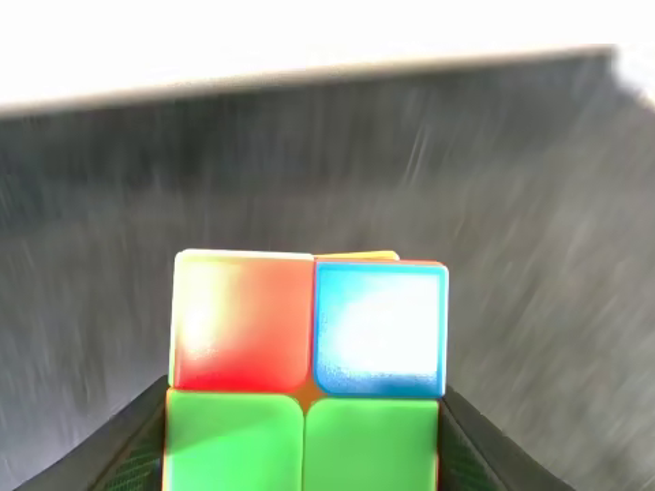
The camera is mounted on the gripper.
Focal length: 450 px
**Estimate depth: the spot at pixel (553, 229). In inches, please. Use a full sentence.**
The spot at pixel (553, 229) is at a depth of 10.2 inches.

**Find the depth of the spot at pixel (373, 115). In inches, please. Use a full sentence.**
The depth of the spot at pixel (373, 115) is 10.0 inches.

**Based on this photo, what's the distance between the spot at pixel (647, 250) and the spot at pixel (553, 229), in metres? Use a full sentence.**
A straight line from the spot at pixel (647, 250) to the spot at pixel (553, 229) would be 0.059 metres long.

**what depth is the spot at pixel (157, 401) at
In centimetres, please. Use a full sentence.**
Measured from the camera, the spot at pixel (157, 401) is 8.2 centimetres away.

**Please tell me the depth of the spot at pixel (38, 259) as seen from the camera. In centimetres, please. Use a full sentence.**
From the lens, the spot at pixel (38, 259) is about 20.6 centimetres away.

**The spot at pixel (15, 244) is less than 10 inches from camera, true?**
yes

